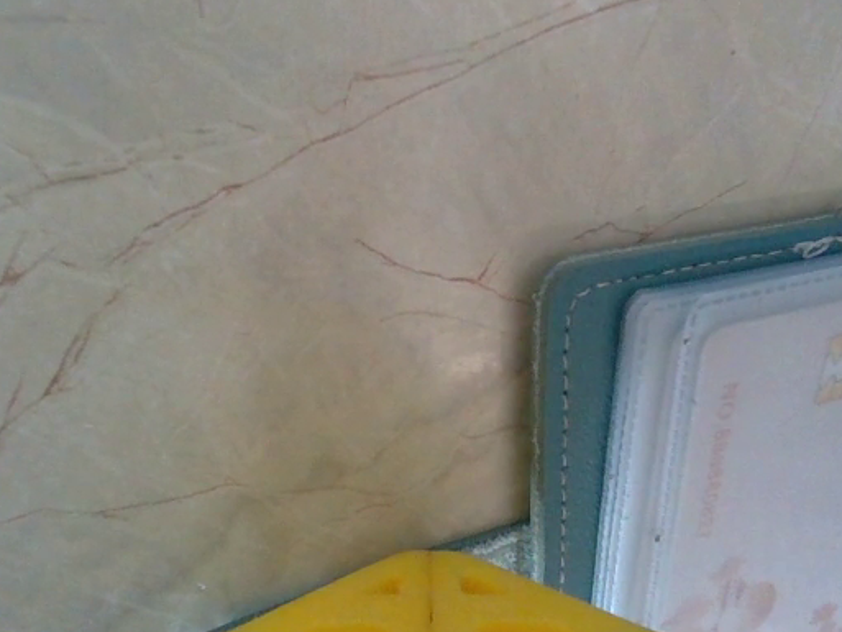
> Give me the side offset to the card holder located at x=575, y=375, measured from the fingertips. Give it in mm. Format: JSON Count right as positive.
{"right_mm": 18}
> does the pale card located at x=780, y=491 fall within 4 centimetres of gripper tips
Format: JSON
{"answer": false}
